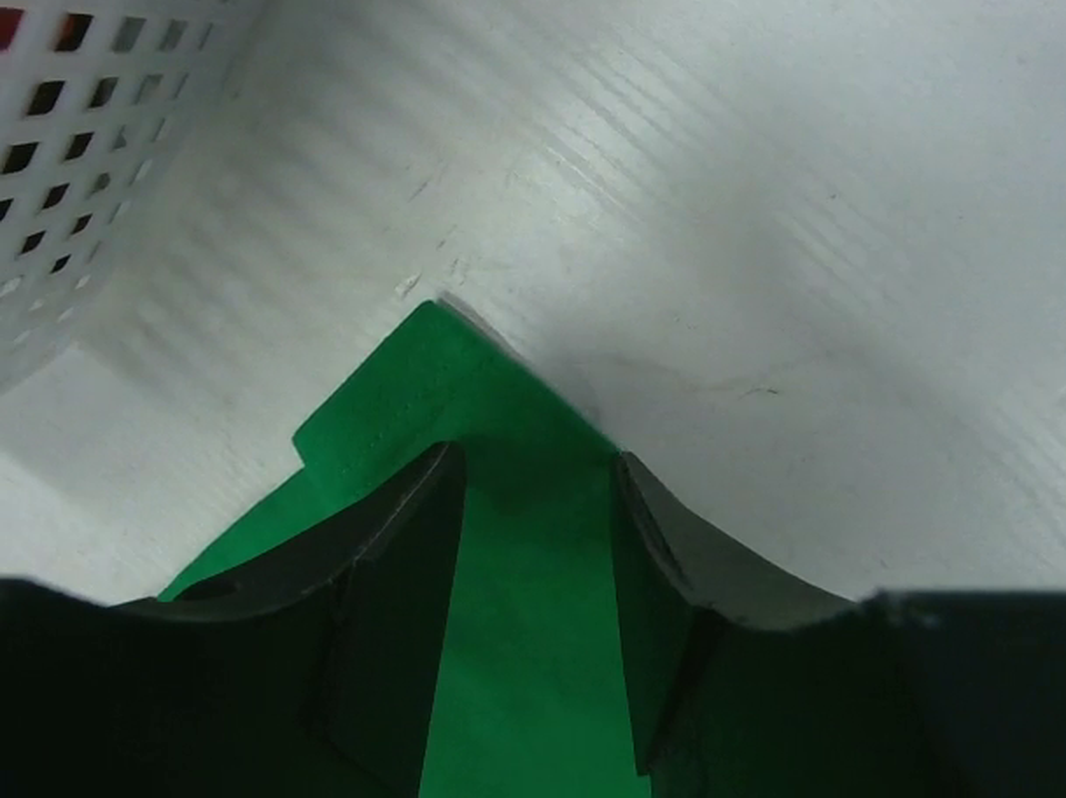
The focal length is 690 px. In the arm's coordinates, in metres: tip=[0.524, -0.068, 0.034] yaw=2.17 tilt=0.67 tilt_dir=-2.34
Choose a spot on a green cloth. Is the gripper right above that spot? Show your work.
Green cloth: at (531, 720)
Where the gripper would land: (544, 446)
Error right in the image ≈ -0.005 m
Error up in the image ≈ -0.080 m
Image right, in the arm's axes = (cos(yaw), sin(yaw)) = (cos(2.17), sin(2.17)) = (-0.564, 0.826)
Image up, in the arm's axes = (-sin(yaw), cos(yaw)) = (-0.826, -0.564)
Move = error right × image right + error up × image up = -0.005 × (-0.564, 0.826) + (-0.080) × (-0.826, -0.564) = (0.069, 0.041) m
Target = tip + move = (0.524, -0.068) + (0.069, 0.041) = (0.593, -0.027) m
Distance to move = √(0.069² + 0.041²) = 0.080 m
Lined up (within 0.02 m)? 0.080 ≥ 0.02, so no
